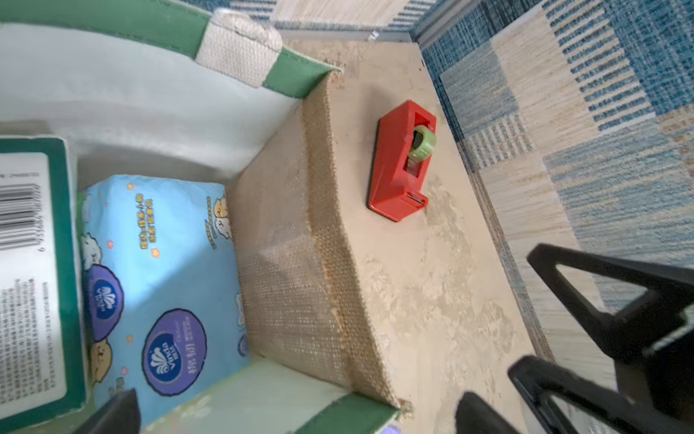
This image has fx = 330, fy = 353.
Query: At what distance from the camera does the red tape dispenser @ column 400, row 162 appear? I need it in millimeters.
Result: 467 millimeters
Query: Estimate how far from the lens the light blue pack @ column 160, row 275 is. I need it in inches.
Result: 7.7 inches
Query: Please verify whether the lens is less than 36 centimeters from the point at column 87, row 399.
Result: yep
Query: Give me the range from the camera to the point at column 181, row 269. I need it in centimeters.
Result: 20.9 centimeters
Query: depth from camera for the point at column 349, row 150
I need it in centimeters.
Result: 48.2 centimeters
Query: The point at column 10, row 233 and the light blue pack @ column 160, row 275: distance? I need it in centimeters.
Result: 7.6 centimeters
